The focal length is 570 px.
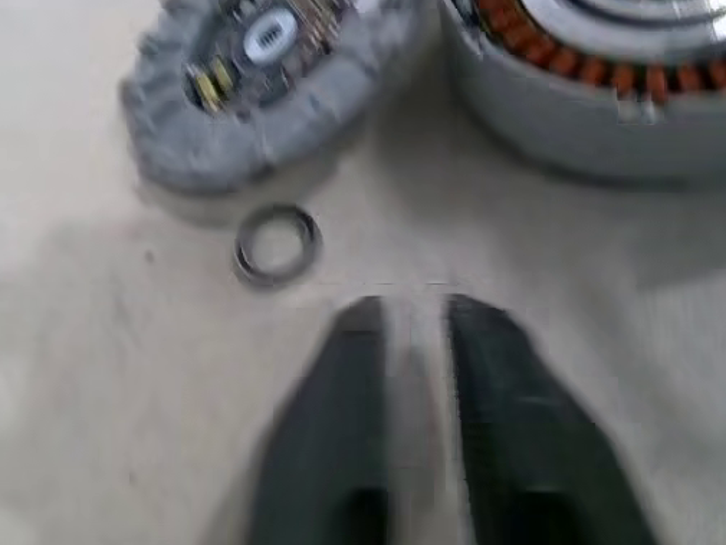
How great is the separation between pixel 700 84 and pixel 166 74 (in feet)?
0.399

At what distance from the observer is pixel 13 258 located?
0.150 meters

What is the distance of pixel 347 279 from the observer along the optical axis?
0.411ft

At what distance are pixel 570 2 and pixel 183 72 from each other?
0.093 metres

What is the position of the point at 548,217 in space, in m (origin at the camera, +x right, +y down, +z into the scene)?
(0.040, -0.012, 0.121)

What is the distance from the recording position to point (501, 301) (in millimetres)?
114

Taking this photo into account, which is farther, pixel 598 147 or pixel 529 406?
pixel 598 147

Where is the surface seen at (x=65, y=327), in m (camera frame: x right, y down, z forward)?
(-0.072, 0.013, 0.137)

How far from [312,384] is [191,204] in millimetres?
82

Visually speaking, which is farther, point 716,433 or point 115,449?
point 115,449

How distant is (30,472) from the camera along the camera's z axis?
4.85 inches

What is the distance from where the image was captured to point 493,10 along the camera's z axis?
113 mm

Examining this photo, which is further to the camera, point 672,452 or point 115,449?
point 115,449

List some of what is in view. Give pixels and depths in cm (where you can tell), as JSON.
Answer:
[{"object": "lid", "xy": [322, 89], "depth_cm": 12.3}, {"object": "tiny plain O-ring", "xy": [278, 243]}]

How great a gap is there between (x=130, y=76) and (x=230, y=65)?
0.152 ft

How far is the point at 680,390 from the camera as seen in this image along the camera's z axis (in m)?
0.102

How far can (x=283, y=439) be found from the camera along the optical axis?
0.228 feet

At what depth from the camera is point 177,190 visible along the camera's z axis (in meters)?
0.145
